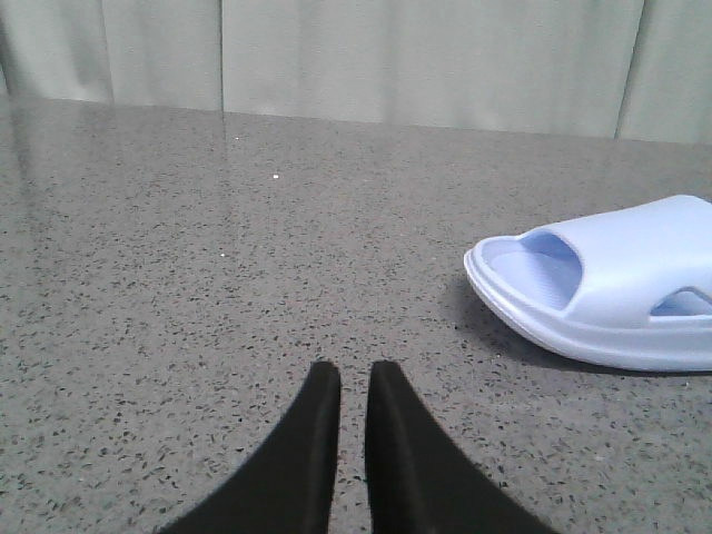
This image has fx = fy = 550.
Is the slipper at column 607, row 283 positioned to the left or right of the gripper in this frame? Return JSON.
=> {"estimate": "right"}
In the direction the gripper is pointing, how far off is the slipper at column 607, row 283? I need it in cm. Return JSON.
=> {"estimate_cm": 12.0}
